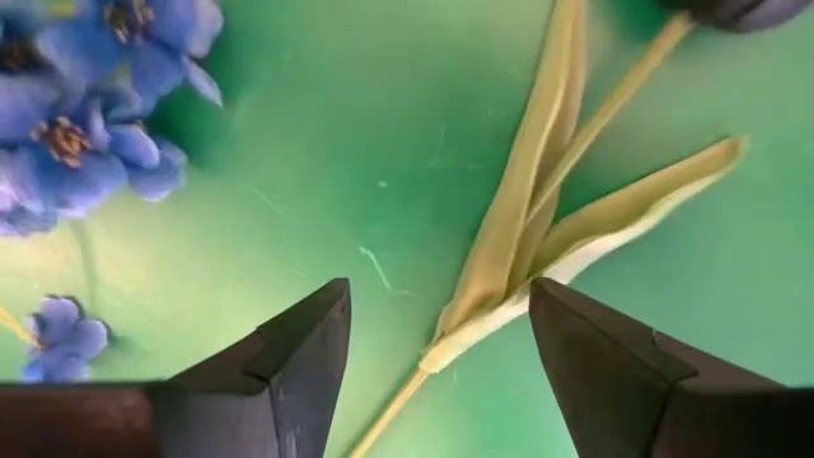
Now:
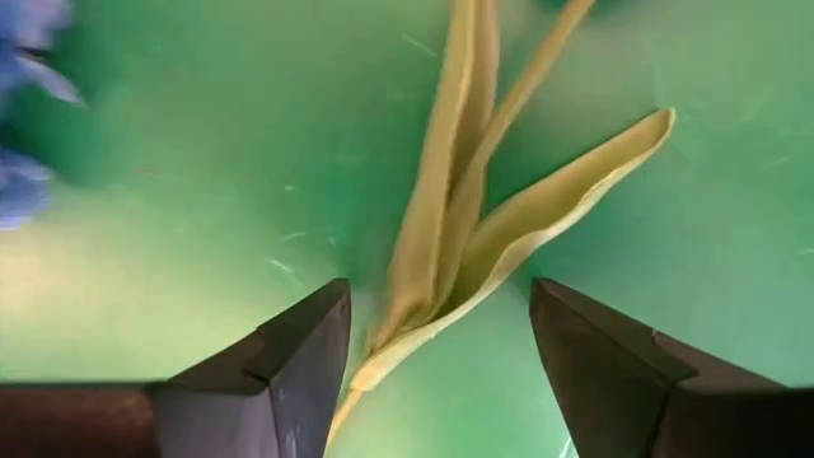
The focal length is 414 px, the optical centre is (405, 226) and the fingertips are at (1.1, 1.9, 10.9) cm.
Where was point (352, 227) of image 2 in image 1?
[435, 223]
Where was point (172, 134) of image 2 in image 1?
[291, 132]
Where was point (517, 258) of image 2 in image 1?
[582, 261]
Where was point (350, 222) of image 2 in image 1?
[433, 219]
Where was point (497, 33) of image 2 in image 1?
[588, 63]
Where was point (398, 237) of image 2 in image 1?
[477, 234]
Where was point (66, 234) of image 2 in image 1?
[188, 214]
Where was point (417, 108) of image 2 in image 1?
[506, 125]
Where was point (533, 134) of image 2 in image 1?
[612, 152]
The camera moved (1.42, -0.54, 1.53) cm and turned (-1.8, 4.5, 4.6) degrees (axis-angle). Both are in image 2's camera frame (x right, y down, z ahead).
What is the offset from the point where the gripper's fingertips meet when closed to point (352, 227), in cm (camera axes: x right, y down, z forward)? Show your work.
Match in image 1: (435, 223)
Lens distortion: small
With the camera's turn undone = (435, 223) rotated by (1.8, -4.5, -4.6) degrees = (402, 209)
Shift in x = 402 - 352 = 50 px
Pixels from centre = 402 - 405 = -3 px
Depth = (focal length · move right - pixels from centre · move ahead) / shift = (414 · 1.42 - (-3) · 1.53) / 50 = (587.88 - (-4.59)) / 50 = 592.47 / 50 = 11.8 cm
Right of the camera = (x - centre x) · depth / focal length = (352 - 405) · 11.8 / 414 = -1.5 cm
Down from the camera = (y - centre y) · depth / focal length = (227 - 226) · 11.8 / 414 = 0.0 cm
From the fingertips = (right, down, depth) - fingertips = (-1.5, 0.0, 11.8) - (1.1, 1.9, 10.9) = (-2.6, -1.9, 0.9) cm
Between the fingers? no
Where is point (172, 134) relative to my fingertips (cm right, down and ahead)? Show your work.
Match in image 1: (291, 132)
Lens distortion: small
With the camera's turn undone = (291, 132) rotated by (1.8, -4.5, -4.6) degrees = (246, 127)
Shift in x = 246 - 172 = 74 px
Pixels from centre = 246 - 405 = -159 px
Depth = (focal length · move right - pixels from centre · move ahead) / shift = (414 · 1.42 - (-159) · 1.53) / 74 = (587.88 - (-243.27)) / 74 = 831.15 / 74 = 11.2 cm
Right of the camera = (x - centre x) · depth / focal length = (172 - 405) · 11.2 / 414 = -6.3 cm
Down from the camera = (y - centre y) · depth / focal length = (134 - 226) · 11.2 / 414 = -2.5 cm
From the fingertips = (right, down, depth) - fingertips = (-6.3, -2.5, 11.2) - (1.1, 1.9, 10.9) = (-7.4, -4.4, 0.3) cm
Between the fingers? no
